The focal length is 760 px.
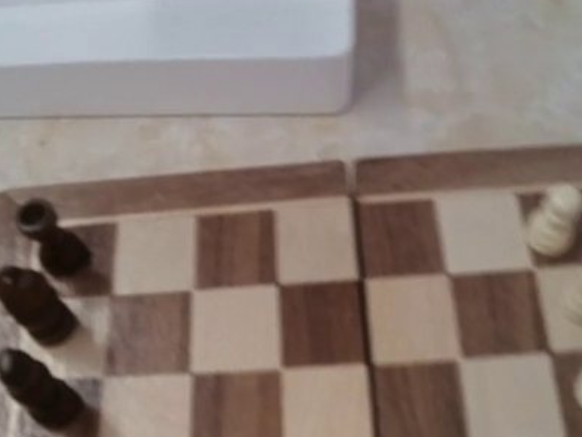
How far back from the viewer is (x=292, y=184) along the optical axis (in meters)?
0.280

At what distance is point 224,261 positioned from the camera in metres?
0.265

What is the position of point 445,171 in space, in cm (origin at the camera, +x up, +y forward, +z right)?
(1.7, 27.8, 5.7)

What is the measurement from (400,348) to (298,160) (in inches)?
4.14

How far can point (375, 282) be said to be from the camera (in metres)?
0.256

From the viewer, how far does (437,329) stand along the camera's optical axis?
24.6cm

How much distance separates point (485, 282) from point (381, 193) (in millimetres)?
50

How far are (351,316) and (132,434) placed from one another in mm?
82

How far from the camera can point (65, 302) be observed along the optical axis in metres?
0.262

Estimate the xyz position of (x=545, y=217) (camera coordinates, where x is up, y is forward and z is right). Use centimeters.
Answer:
(0.1, 24.8, 8.5)

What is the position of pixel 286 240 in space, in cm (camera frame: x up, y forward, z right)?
(-0.8, 26.8, -0.2)

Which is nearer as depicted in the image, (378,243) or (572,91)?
(378,243)

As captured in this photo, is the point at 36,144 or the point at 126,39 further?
the point at 126,39

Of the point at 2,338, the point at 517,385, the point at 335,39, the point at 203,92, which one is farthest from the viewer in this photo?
the point at 335,39

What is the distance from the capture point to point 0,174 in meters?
0.327

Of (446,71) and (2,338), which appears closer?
(2,338)

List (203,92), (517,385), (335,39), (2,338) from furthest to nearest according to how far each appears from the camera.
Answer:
(335,39)
(203,92)
(2,338)
(517,385)

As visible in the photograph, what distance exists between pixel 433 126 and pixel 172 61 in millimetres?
114

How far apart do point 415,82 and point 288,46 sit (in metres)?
0.063

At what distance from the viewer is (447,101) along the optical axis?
32.9cm

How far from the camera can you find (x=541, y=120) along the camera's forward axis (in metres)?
0.320

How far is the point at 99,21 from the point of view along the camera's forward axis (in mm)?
373
